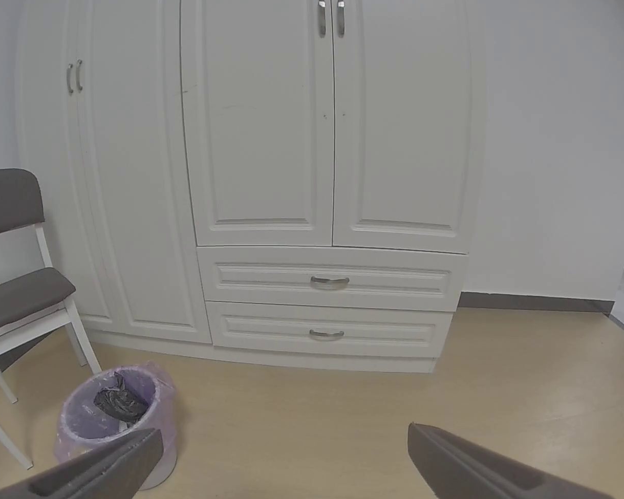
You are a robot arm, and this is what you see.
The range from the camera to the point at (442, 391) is 77cm.
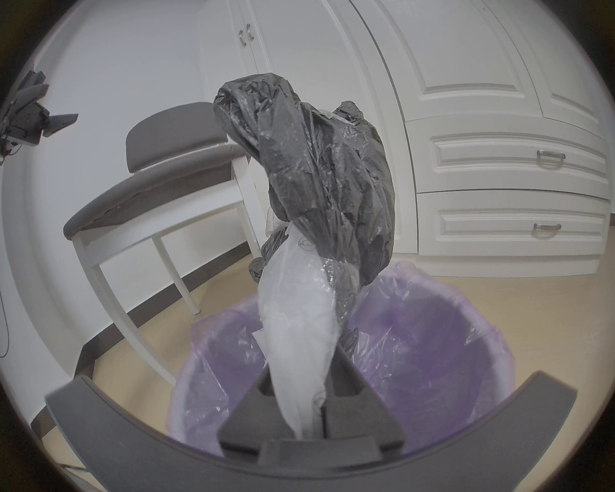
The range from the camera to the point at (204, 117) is 44cm.
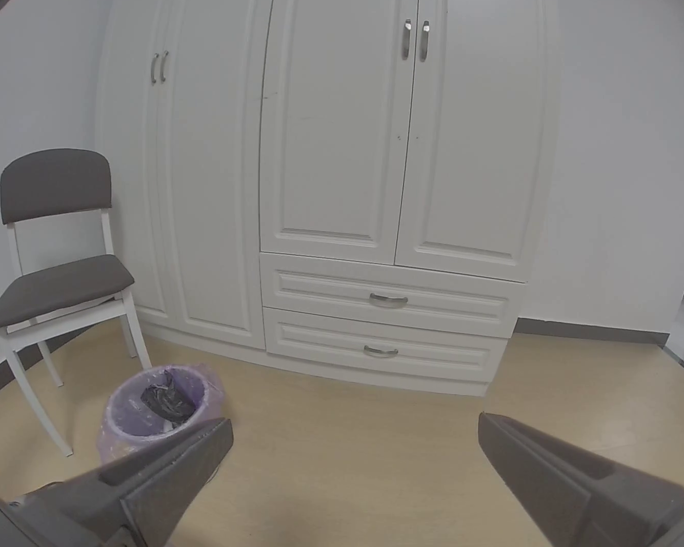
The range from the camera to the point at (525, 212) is 61cm.
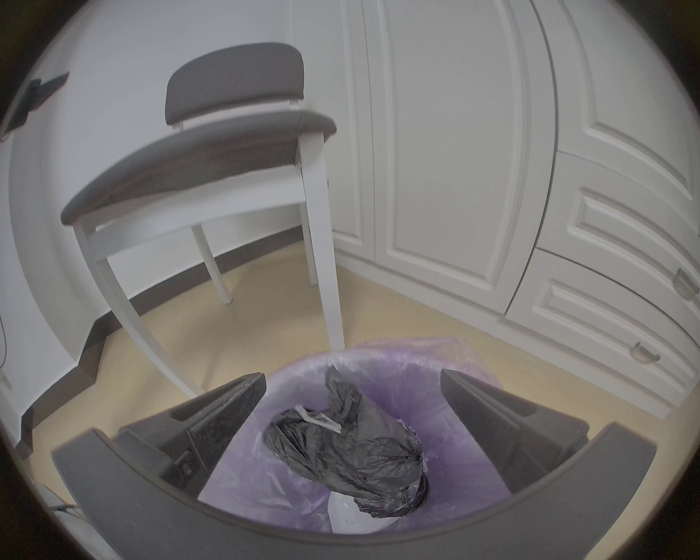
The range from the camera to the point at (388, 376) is 14cm.
